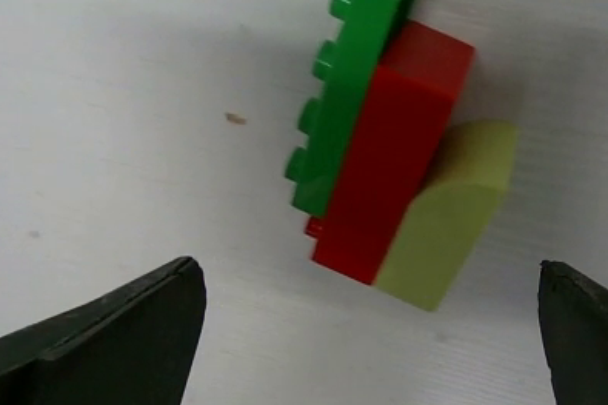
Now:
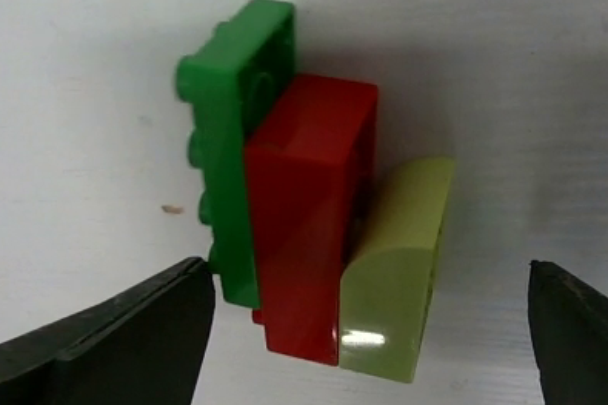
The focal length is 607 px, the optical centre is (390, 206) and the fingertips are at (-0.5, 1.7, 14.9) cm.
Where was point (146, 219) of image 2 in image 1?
[209, 123]
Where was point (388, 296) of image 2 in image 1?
[450, 225]
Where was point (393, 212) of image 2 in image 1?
[461, 160]
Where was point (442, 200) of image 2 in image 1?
[511, 157]
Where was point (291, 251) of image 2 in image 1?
[376, 169]
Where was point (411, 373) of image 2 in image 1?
[438, 303]
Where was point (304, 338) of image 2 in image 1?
[351, 253]
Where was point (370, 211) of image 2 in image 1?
[442, 154]
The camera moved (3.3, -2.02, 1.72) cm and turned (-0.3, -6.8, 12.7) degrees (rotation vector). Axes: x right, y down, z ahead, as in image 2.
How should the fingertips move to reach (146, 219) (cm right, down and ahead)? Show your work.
Match in image 1: (209, 123)
Lens distortion: small
Without the rotation = (209, 123) rotated by (0.3, 6.8, -12.7) degrees = (271, 155)
Parallax in x = 271 − 146 = 125 px
Pixels from centre = 271 − 390 = -119 px
Depth = (focal length × move right − pixels from centre × move ahead) / parallax = (607 × 3.3 − (-119) × 1.72) / 125 = (2003.1 − (-204.68)) / 125 = 2207.78 / 125 = 17.7 cm
Right of the camera = (x − centre x) × depth / focal length = (146 − 390) × 17.7 / 607 = -7.1 cm
Down from the camera = (y − centre y) × depth / focal length = (219 − 206) × 17.7 / 607 = 0.4 cm
Offset = (right, down, depth) − fingertips = (-7.1, 0.4, 17.7) − (-0.5, 1.7, 14.9) = (-6.6, -1.3, 2.8) cm
Between the fingers? no
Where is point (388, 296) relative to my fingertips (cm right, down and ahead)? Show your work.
Match in image 1: (450, 225)
Lens distortion: small
Without the rotation = (450, 225) rotated by (0.3, 6.8, -12.7) degrees = (526, 200)
Parallax in x = 526 − 388 = 138 px
Pixels from centre = 526 − 390 = 136 px
Depth = (focal length × move right − pixels from centre × move ahead) / parallax = (607 × 3.3 − 136 × 1.72) / 138 = (2003.1 − 233.92) / 138 = 1769.18 / 138 = 12.8 cm
Right of the camera = (x − centre x) × depth / focal length = (388 − 390) × 12.8 / 607 = 0.0 cm
Down from the camera = (y − centre y) × depth / focal length = (296 − 206) × 12.8 / 607 = 1.9 cm
Offset = (right, down, depth) − fingertips = (0.0, 1.9, 12.8) − (-0.5, 1.7, 14.9) = (0.5, 0.2, -2.1) cm
Between the fingers? maybe
